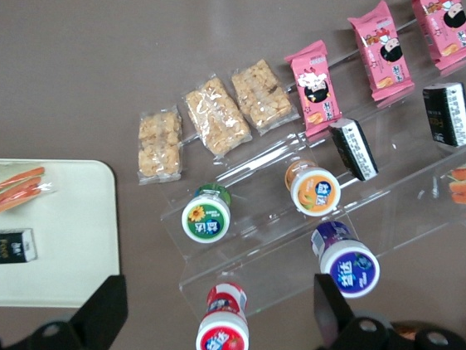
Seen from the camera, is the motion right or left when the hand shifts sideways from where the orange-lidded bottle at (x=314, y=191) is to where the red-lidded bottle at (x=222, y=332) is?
left
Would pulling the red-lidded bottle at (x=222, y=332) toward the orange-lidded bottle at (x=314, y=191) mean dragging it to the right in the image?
yes
